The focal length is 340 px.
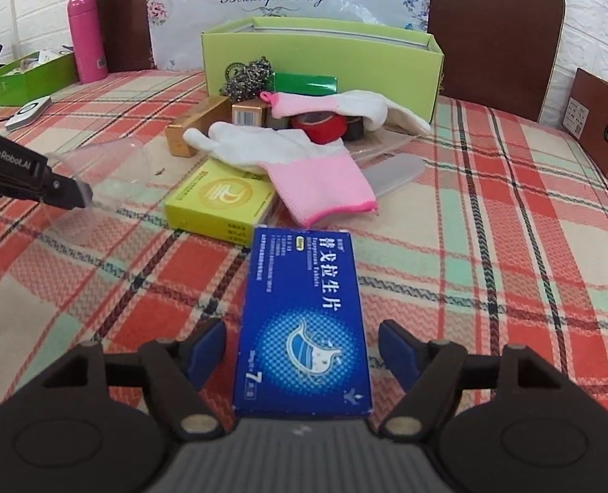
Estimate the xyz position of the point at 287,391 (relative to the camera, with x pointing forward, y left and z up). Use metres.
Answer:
(0.114, 0.006, -0.051)

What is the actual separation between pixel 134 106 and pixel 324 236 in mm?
372

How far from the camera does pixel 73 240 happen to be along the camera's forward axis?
8.30 inches

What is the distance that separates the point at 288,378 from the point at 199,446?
0.070 meters

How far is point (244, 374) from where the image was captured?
11.8 cm

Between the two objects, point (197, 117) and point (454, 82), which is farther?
point (454, 82)

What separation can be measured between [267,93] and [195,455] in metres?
0.318

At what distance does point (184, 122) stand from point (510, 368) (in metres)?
0.307

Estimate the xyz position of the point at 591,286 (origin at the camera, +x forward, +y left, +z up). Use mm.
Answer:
(198, -221, -32)

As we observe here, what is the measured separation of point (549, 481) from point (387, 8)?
54.2cm

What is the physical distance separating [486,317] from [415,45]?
16.28 inches

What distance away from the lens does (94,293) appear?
0.583ft

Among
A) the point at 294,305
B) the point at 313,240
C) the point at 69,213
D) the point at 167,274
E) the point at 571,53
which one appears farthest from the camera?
the point at 571,53

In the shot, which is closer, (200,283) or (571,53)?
(200,283)

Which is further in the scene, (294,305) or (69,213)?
(69,213)

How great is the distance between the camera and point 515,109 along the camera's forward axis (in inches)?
17.49

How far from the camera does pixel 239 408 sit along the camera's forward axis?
0.109 meters

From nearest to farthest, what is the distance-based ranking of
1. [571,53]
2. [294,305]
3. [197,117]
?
[294,305]
[197,117]
[571,53]

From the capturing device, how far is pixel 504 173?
0.991ft

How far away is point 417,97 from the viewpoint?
33.9cm

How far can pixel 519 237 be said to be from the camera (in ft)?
0.772

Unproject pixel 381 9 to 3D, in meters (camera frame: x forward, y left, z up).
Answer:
(0.412, -0.115, 0.345)

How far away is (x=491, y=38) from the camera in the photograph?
0.390m
